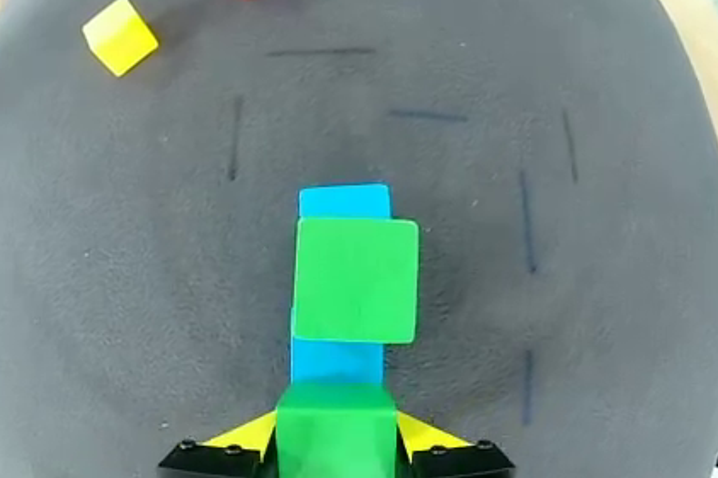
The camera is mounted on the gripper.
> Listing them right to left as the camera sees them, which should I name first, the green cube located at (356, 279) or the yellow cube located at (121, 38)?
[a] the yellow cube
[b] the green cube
[b] the green cube
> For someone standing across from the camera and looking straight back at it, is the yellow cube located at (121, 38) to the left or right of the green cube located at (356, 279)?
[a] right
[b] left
[a] right
